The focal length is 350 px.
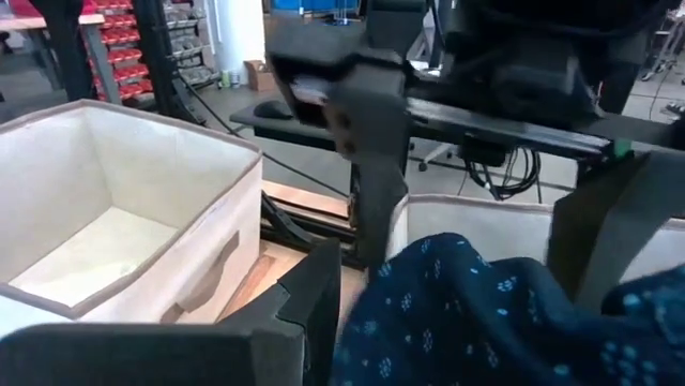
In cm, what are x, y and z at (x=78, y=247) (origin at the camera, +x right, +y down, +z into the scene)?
(-40.8, 8.1, 52.7)

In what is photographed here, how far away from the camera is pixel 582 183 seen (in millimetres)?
146

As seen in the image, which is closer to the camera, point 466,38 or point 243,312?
point 243,312

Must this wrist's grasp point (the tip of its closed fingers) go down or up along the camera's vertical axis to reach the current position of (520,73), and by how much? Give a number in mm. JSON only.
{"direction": "up", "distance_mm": 59}

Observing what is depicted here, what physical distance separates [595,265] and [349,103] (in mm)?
104

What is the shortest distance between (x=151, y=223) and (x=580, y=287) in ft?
2.037

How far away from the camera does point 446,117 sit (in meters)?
0.136

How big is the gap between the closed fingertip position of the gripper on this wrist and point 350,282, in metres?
0.453

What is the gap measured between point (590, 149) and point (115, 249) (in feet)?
2.015

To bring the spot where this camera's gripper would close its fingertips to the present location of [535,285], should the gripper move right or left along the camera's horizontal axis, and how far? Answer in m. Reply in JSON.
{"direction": "right", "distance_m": 0.028}

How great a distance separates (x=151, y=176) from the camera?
53.9 centimetres

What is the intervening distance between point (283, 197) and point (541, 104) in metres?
0.627

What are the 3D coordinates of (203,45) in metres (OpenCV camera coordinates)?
(-1.565, -1.643, 3.833)

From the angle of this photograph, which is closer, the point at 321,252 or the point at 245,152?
the point at 321,252

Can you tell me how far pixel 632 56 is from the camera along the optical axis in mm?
112

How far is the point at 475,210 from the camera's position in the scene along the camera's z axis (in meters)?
0.368

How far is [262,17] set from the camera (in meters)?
3.885

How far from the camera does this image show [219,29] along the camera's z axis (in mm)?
3812

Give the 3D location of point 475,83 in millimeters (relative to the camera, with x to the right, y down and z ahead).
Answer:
(49, -41, 130)

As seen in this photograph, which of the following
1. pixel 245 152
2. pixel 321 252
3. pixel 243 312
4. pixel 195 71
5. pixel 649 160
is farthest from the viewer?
pixel 195 71

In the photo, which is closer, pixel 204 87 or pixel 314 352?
pixel 314 352

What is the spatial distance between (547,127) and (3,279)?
644 mm

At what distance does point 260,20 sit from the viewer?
384.4 centimetres

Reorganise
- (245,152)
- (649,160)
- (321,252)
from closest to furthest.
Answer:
(321,252) → (649,160) → (245,152)

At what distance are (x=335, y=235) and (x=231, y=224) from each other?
0.238 meters

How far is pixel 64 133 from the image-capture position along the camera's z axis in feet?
1.578

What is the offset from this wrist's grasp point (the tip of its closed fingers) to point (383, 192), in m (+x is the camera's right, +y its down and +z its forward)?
(0.005, -0.019, 0.030)
